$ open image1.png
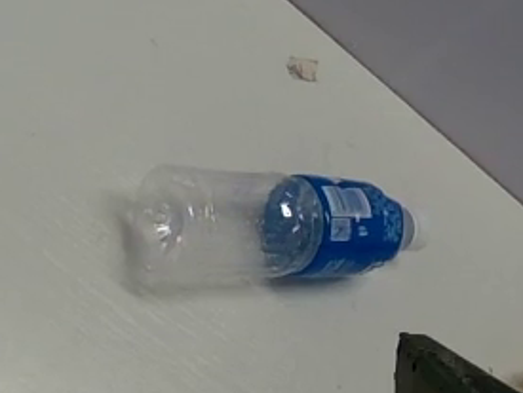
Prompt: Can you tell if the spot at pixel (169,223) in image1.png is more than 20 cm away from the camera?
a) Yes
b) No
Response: a

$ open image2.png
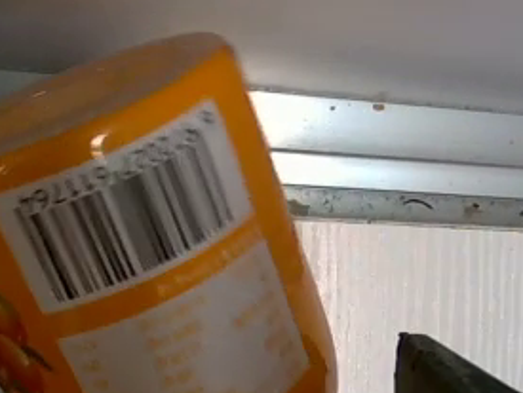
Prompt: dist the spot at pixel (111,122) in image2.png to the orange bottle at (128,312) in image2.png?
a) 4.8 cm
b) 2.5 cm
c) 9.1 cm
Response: b

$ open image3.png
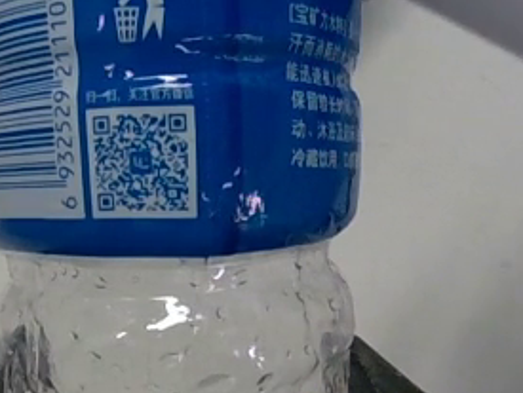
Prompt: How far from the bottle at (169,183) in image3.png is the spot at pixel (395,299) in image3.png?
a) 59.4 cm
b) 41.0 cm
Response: b

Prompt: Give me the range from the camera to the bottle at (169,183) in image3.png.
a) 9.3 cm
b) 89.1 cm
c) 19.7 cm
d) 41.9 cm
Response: a

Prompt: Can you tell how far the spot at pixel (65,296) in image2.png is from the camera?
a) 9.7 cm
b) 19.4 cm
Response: a

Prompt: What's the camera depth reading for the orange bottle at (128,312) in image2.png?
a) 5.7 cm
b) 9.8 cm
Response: b

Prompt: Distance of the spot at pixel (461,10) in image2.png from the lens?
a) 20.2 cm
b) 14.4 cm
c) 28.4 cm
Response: b

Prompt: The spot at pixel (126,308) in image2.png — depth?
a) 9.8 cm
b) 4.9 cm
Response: a

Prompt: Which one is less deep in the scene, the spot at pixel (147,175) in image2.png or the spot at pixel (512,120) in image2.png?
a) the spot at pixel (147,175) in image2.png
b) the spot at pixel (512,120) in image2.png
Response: a

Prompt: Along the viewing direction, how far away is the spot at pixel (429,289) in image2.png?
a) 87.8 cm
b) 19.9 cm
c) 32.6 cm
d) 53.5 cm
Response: b

